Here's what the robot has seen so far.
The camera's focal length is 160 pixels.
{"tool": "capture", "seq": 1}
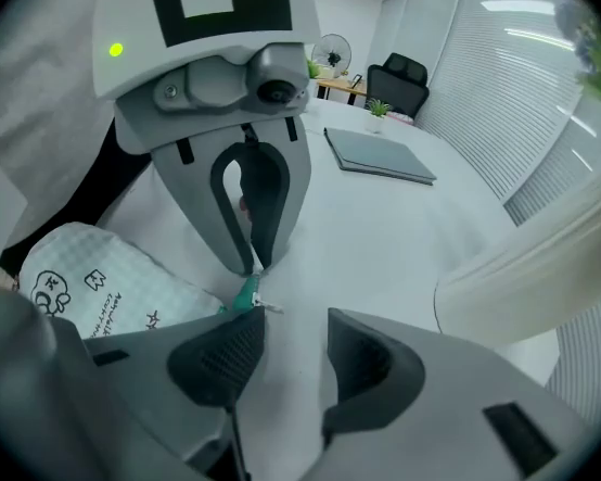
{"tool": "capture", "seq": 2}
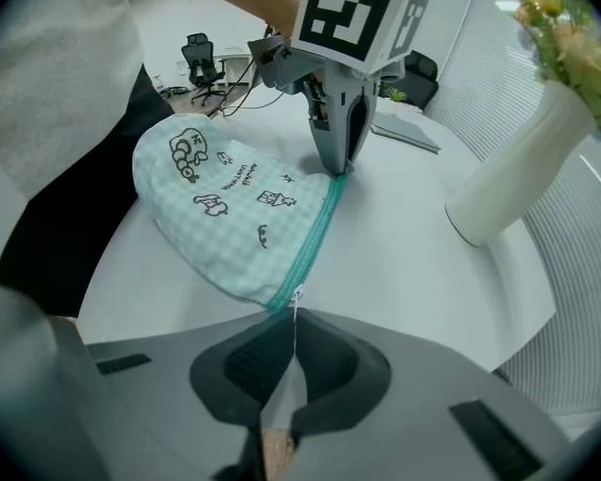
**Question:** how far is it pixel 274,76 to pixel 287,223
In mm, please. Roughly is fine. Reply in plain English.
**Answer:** About 143 mm.

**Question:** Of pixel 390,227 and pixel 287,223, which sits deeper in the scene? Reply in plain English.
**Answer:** My answer is pixel 390,227.

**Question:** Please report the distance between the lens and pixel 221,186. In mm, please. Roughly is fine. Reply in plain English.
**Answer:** Pixel 221,186 sits about 116 mm away.

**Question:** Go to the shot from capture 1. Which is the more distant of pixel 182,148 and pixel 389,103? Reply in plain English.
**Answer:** That would be pixel 389,103.

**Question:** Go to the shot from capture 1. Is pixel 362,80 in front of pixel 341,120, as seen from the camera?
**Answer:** Nope

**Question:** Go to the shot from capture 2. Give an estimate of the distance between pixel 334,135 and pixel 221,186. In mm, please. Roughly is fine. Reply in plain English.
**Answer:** Approximately 110 mm.

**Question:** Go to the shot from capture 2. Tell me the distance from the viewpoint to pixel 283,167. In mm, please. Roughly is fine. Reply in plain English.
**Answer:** Approximately 159 mm.

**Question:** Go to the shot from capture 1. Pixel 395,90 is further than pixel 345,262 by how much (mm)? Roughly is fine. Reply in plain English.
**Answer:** Pixel 395,90 is farther by 660 mm.

